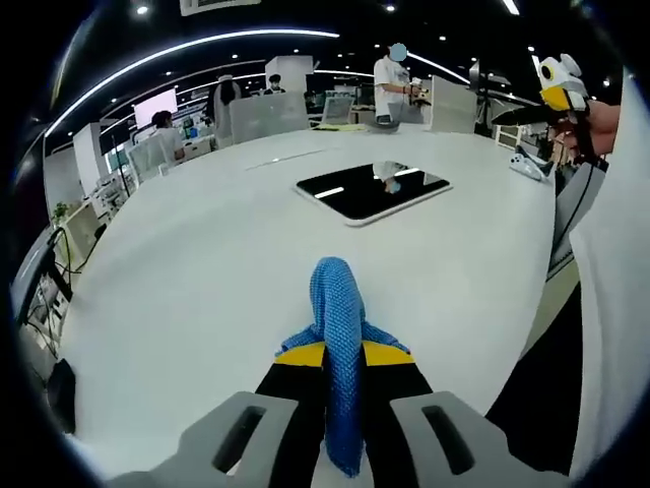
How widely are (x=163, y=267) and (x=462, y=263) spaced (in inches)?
13.09

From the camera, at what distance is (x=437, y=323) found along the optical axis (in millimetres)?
137

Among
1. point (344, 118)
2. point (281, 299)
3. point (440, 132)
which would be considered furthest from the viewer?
point (344, 118)

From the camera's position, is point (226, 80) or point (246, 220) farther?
point (226, 80)

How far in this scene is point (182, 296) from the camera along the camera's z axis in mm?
162

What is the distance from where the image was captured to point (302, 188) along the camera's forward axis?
320mm

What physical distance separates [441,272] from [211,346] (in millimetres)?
198

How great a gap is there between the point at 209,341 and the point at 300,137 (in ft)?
2.850

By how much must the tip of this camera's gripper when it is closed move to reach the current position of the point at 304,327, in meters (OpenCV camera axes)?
(-0.021, 0.005, 0.018)

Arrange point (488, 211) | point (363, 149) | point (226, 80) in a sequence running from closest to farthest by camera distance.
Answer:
1. point (488, 211)
2. point (363, 149)
3. point (226, 80)

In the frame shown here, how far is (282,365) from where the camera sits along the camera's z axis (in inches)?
3.07

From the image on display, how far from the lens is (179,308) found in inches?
5.93

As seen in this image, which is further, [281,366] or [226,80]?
[226,80]

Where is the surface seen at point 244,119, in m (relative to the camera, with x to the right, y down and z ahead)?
(-0.520, -0.718, 0.955)

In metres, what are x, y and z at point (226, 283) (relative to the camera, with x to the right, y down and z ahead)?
(-0.101, 0.032, 0.176)

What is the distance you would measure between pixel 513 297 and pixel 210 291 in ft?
0.911

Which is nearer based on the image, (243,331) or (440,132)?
(243,331)

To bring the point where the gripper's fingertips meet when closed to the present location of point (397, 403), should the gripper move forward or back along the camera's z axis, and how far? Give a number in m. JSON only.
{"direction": "back", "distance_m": 0.070}

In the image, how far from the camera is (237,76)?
4378 mm

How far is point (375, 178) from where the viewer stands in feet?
1.136

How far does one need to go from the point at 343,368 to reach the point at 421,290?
4.05 inches

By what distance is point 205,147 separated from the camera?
2.070 m

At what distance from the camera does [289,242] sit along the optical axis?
0.724 feet

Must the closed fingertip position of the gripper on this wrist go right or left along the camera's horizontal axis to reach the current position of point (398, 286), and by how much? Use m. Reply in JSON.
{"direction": "right", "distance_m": 0.052}

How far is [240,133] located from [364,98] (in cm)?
540.7

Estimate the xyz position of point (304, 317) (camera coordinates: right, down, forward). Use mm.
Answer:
(-24, 50, 149)

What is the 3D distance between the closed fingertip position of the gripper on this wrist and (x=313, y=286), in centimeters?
3.4
